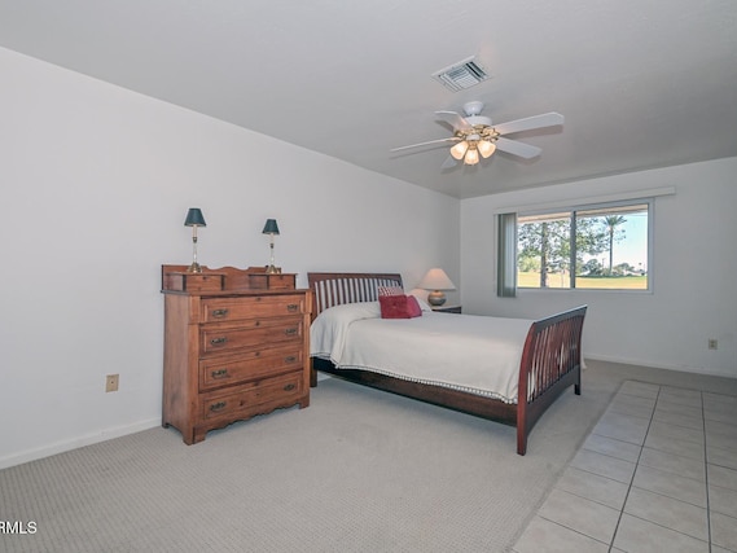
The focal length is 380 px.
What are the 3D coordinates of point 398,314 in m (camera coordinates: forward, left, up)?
(4.01, -0.31, -0.40)

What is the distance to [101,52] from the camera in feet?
7.61

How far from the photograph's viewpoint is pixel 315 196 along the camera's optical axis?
168 inches

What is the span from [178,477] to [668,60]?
3936 millimetres

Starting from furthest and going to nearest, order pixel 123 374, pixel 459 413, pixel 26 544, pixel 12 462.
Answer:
pixel 459 413 → pixel 123 374 → pixel 12 462 → pixel 26 544

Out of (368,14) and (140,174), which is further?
(140,174)

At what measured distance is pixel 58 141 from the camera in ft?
8.19

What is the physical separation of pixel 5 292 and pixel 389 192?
13.6ft

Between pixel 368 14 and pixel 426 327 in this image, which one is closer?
pixel 368 14

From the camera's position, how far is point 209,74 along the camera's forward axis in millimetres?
2584

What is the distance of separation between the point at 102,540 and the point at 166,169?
8.19 ft

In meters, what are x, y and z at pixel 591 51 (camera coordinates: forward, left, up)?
(2.33, -1.34, 1.36)

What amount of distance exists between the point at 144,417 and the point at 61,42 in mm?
2597

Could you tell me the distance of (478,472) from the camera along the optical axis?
2.35 metres

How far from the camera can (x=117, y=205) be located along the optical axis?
2.75 meters

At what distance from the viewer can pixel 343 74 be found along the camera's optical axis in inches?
102

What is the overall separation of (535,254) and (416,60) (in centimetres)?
455

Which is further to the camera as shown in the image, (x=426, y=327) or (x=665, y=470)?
(x=426, y=327)

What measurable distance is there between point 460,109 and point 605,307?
3889 millimetres

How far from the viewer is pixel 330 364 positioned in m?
3.87

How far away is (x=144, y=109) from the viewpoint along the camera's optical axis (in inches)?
114

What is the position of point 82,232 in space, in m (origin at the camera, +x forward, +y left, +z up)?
(2.59, 2.00, 0.31)

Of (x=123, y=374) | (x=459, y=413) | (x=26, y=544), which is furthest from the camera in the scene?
(x=459, y=413)
